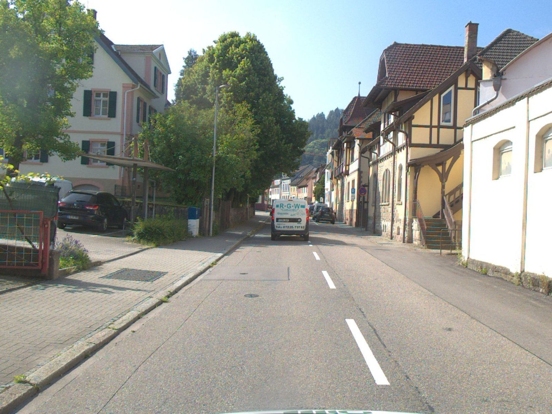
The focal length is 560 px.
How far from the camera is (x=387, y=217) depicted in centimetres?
3242

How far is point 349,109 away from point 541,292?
5489cm

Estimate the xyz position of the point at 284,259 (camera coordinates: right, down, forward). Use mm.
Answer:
(263, 1482, 16341)

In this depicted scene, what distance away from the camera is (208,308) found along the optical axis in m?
8.42

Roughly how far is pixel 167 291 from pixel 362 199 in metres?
38.4

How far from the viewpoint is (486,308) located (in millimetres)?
8885

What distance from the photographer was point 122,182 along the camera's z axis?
37956 millimetres

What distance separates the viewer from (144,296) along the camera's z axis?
29.8ft

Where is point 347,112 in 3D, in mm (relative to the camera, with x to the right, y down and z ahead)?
(8304, -10317, 63763)

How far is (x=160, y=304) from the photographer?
8914mm

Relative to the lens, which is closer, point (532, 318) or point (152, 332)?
point (152, 332)

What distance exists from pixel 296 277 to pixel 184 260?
12.8 ft

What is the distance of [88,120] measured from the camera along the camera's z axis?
3817cm

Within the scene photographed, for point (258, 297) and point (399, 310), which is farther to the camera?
point (258, 297)

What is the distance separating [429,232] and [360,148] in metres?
24.5

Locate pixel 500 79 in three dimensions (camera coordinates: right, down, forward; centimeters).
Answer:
(695, -376, 1697)

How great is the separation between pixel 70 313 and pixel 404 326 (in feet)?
14.5

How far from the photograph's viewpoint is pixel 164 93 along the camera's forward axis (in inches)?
1846

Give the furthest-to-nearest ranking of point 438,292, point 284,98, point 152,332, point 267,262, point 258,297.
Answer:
point 284,98 → point 267,262 → point 438,292 → point 258,297 → point 152,332

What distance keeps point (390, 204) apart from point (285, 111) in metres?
13.2

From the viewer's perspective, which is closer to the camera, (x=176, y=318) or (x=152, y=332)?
(x=152, y=332)

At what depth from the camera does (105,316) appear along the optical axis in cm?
729

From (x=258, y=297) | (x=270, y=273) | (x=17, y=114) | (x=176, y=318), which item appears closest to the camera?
(x=176, y=318)
